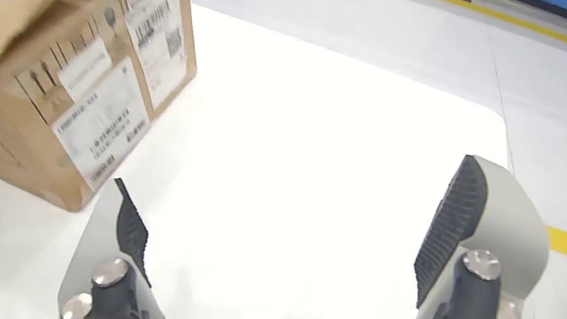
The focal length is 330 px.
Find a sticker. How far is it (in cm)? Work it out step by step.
Location: (98, 131)
Endpoints: (70, 159), (141, 94)
Size in the image = √((141 - 70)² + (159 - 94)²) = 96 px
Real size ≈ 8.7 cm
Distance = focal length × real size / size in the image = 330 × 8.7 / 96 = 29.9 cm
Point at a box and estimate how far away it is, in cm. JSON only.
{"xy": [34, 39], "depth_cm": 21.4}
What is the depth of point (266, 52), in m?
0.480
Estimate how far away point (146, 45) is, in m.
0.315
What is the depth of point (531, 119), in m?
1.476
